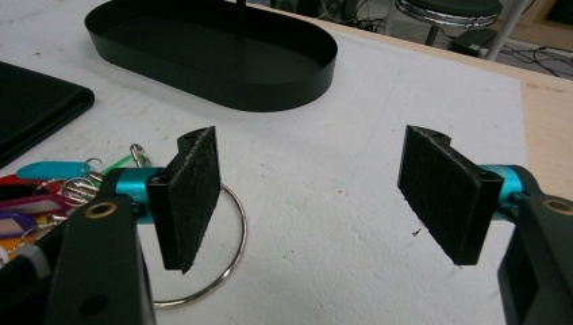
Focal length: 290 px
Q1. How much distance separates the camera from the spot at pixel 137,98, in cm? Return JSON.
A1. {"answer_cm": 27.4}

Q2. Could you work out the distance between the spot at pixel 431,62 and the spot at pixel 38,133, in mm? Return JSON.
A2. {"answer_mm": 401}

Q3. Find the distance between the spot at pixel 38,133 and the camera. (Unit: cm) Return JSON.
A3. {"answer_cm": 22.6}

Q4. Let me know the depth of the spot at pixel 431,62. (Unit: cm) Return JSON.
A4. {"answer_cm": 35.1}

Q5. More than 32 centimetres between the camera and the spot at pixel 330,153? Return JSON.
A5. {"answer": false}

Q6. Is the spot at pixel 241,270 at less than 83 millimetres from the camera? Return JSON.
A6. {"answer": false}

